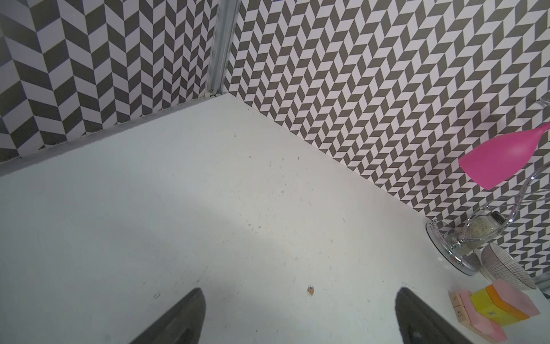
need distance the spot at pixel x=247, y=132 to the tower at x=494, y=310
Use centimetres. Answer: Roughly 55.2cm
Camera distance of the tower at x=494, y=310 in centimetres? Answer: Roughly 32.4cm
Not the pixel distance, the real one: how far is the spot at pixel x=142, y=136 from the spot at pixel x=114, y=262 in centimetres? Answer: Roughly 18.7cm
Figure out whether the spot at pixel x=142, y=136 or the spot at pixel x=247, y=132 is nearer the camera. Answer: The spot at pixel x=142, y=136
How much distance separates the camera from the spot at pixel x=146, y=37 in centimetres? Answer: Roughly 31.8cm
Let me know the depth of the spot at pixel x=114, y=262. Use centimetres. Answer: Roughly 17.6cm
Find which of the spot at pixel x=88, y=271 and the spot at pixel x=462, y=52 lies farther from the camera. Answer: The spot at pixel x=462, y=52
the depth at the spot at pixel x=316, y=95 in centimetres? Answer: Roughly 50.5cm
